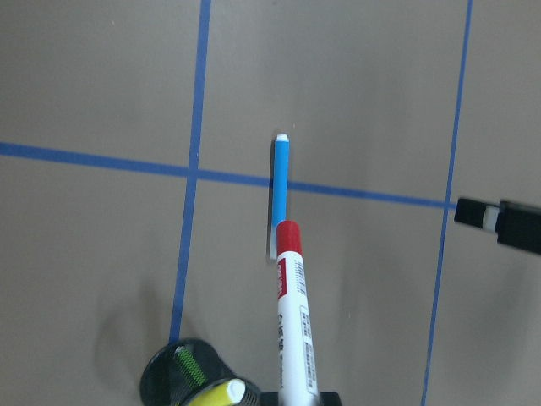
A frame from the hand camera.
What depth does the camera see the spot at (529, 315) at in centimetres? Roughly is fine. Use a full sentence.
The distance between the camera and the spot at (529, 315) comes out to 72 cm.
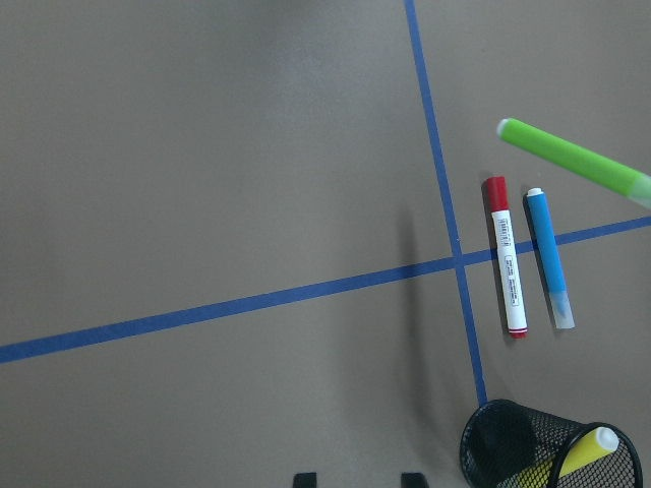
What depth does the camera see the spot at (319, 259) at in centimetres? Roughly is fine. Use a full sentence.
The distance between the camera and the spot at (319, 259) comes out to 36 cm.
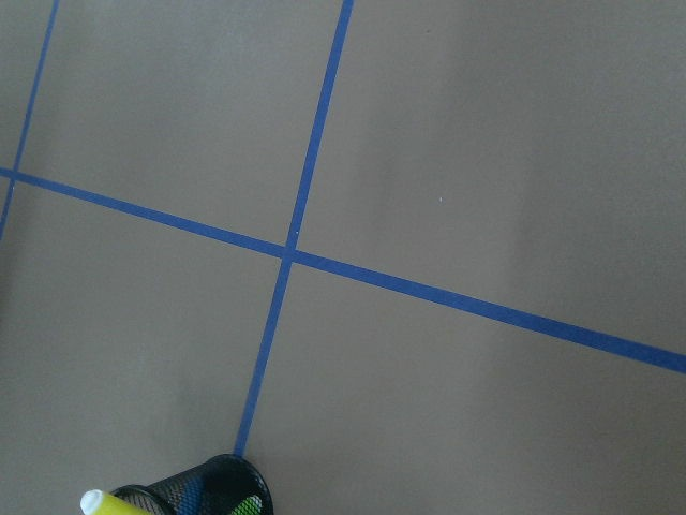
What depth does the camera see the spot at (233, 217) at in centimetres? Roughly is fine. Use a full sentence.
The distance between the camera and the spot at (233, 217) comes out to 43 cm.
